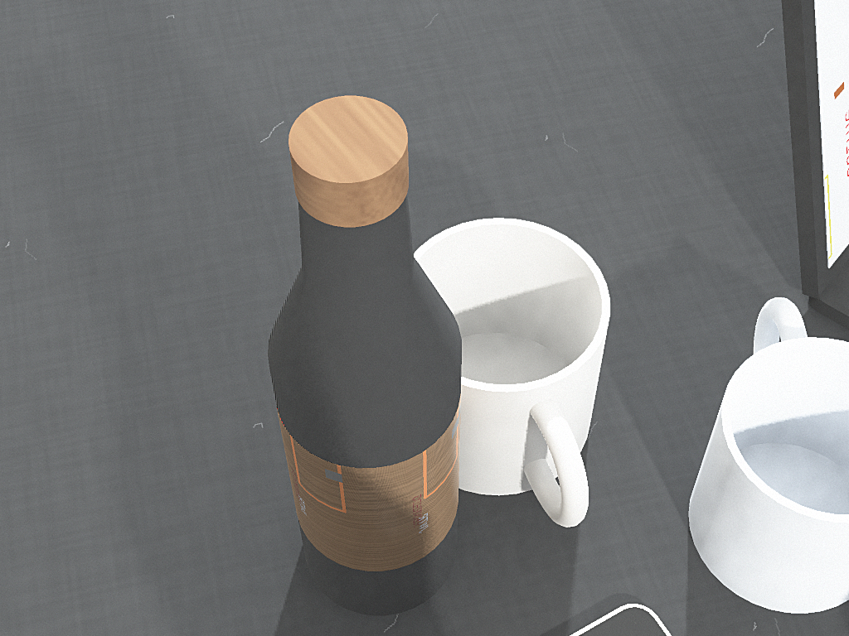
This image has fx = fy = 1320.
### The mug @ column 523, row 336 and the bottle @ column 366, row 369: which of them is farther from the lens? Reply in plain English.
The mug sits farther back.

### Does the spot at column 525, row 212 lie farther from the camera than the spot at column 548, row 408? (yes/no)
Yes

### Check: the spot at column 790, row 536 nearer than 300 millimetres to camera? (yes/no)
No

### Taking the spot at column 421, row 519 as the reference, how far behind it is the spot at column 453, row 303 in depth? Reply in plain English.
Approximately 101 millimetres.

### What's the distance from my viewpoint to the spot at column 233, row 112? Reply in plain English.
657 millimetres from the camera.

